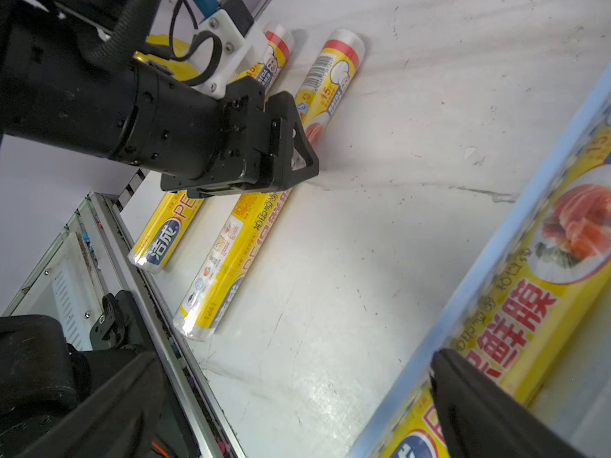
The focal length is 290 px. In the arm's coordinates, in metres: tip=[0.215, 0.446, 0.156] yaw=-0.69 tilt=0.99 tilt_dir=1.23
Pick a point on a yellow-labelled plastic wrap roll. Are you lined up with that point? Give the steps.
Yellow-labelled plastic wrap roll: at (257, 208)
Where the gripper would land if lowered straight down: (382, 358)
Offset right in the picture ≈ -0.094 m
Offset up in the picture ≈ 0.116 m
Picture right, in the arm's axes = (cos(yaw), sin(yaw)) = (cos(-0.69), sin(-0.69)) = (0.771, -0.637)
Picture up, in the arm's axes = (-sin(yaw), cos(yaw)) = (0.637, 0.771)
Move = offset right × picture right + offset up × picture up = -0.094 × (0.771, -0.637) + 0.116 × (0.637, 0.771) = (0.001, 0.149) m
New position = tip + move = (0.215, 0.446) + (0.001, 0.149) = (0.216, 0.595) m
Length of the move = √(0.001² + 0.149²) = 0.149 m
Lined up (within 0.02 m)? 0.149 ≥ 0.02, so no
